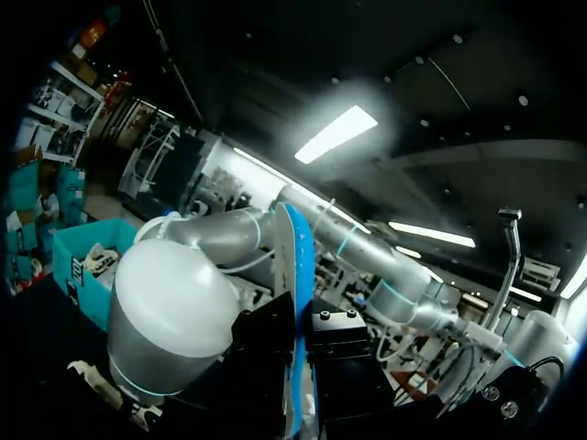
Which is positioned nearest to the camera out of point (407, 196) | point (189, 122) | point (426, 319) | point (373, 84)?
point (426, 319)

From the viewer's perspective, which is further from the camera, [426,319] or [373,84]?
[373,84]

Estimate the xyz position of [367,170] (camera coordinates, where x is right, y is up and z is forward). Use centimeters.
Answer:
(132.8, 107.4, 348.5)

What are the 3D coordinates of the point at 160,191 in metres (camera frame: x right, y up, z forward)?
(-1.330, 0.333, 1.511)

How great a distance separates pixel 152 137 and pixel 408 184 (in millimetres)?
5730

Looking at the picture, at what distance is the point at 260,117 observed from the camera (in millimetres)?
3608

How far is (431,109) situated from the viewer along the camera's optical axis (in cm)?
155.9

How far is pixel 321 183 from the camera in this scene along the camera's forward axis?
16.704 ft

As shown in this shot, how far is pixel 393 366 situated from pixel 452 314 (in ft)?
8.85

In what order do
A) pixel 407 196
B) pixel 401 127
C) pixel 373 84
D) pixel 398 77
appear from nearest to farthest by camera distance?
pixel 398 77, pixel 373 84, pixel 401 127, pixel 407 196

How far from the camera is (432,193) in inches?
118.44

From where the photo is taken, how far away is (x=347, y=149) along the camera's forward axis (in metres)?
3.36

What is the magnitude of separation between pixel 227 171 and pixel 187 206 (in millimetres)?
3217

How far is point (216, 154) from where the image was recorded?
185.53 inches

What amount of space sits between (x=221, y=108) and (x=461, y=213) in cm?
576.9

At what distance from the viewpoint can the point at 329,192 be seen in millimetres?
5055

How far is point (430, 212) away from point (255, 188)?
14.221 feet

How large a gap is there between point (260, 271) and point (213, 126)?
490.7 centimetres

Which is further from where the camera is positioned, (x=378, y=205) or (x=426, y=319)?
(x=378, y=205)

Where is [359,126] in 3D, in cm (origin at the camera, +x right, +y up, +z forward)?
(65.7, 106.5, 180.9)

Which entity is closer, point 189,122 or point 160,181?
point 160,181

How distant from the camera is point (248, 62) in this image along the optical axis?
2.14m

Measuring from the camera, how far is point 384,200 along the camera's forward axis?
424.2 centimetres
